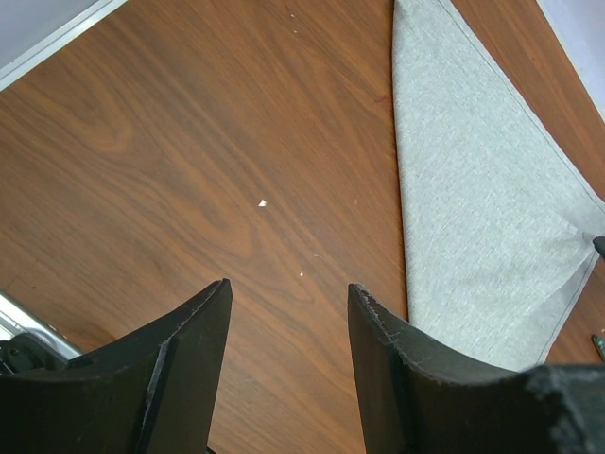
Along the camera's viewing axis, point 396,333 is 9 centimetres out.
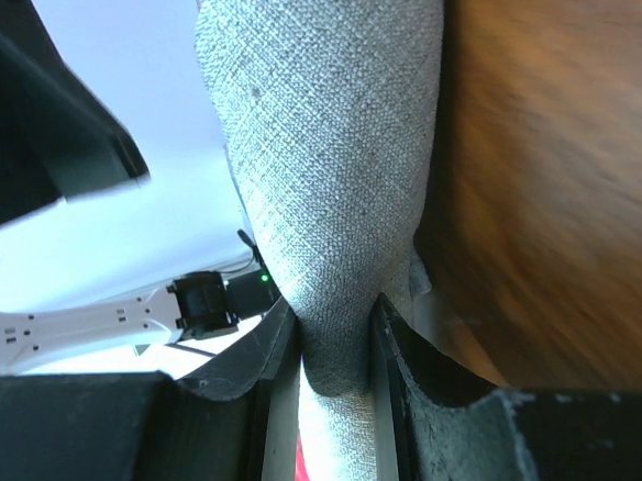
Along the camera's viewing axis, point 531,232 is 9 centimetres out.
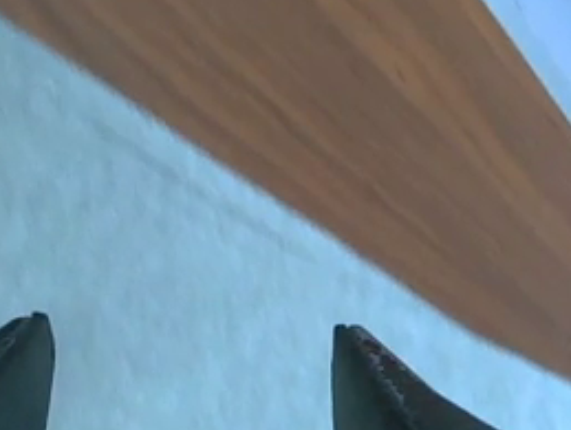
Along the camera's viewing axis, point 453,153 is 35 centimetres out.
